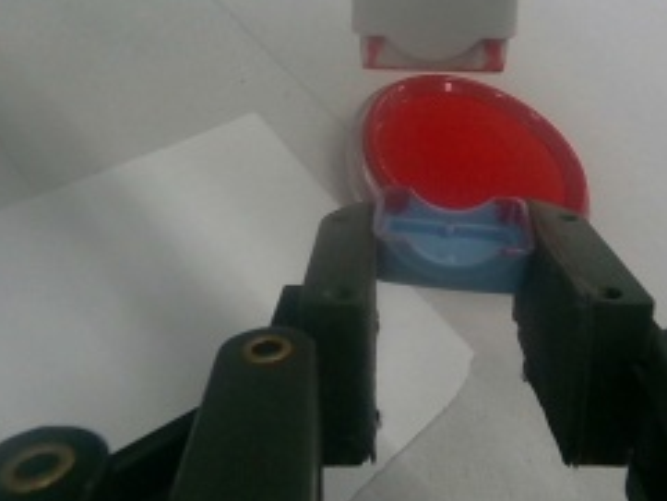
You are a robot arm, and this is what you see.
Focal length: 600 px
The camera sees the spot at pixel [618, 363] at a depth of 0.071 m.
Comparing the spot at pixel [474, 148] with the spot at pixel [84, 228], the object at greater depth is the spot at pixel [474, 148].
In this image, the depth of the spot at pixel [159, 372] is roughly 0.137 m.
